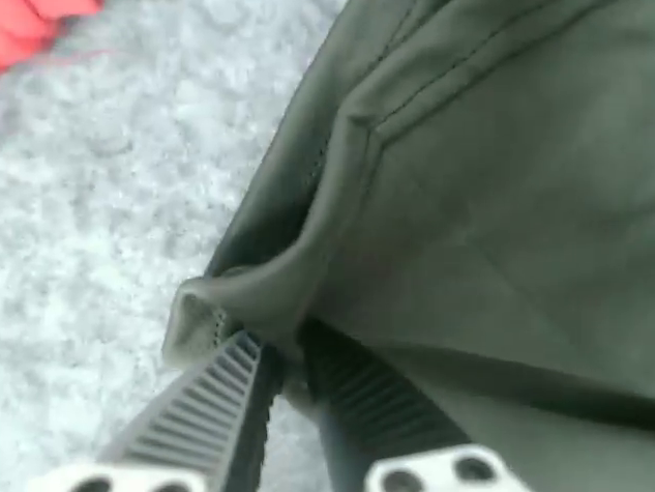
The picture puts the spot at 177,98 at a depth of 3.6 in.
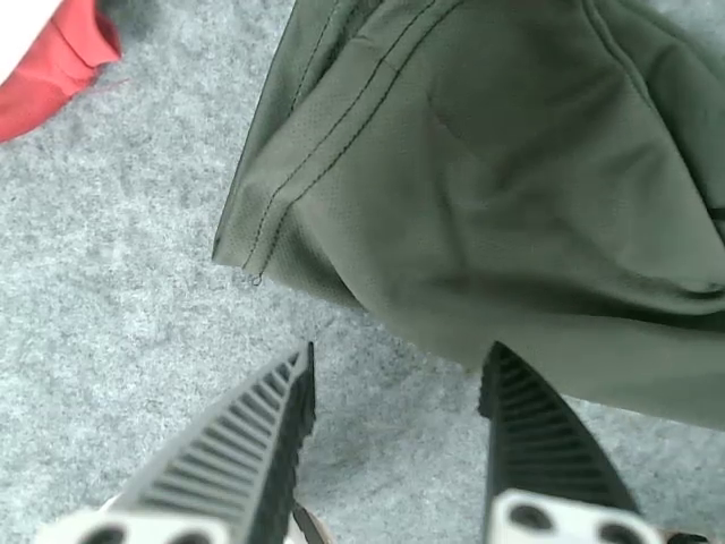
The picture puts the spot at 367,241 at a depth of 7.2 in.
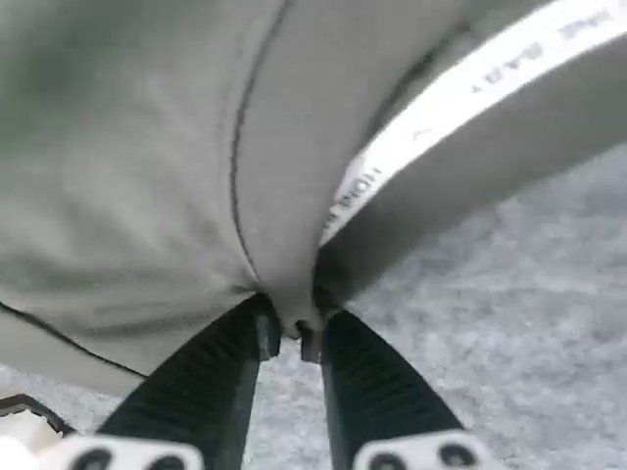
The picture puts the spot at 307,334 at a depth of 4.8 in.
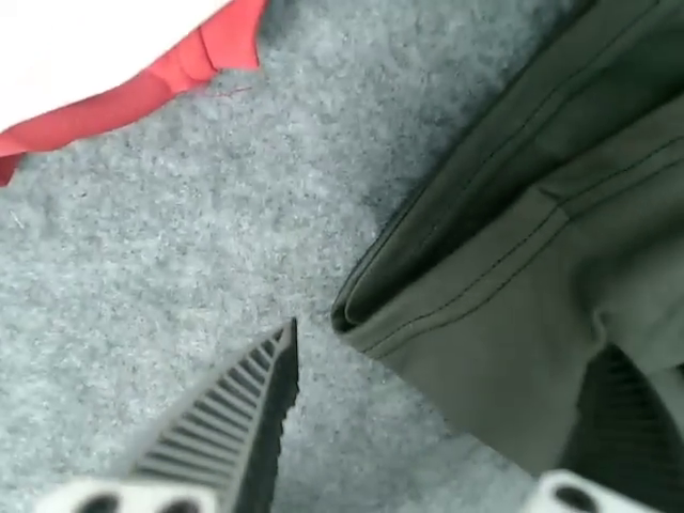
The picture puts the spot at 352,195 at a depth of 6.0 in.
